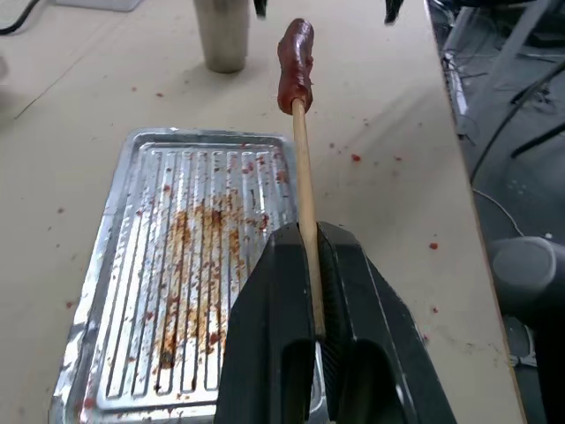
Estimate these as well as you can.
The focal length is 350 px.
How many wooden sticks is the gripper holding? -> Just one.
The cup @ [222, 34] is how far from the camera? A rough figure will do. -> 14 inches
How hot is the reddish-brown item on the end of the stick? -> I can't tell its temperature from a photo.
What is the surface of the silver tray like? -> It has raised parallel ridges and is spotted with reddish-brown stains.
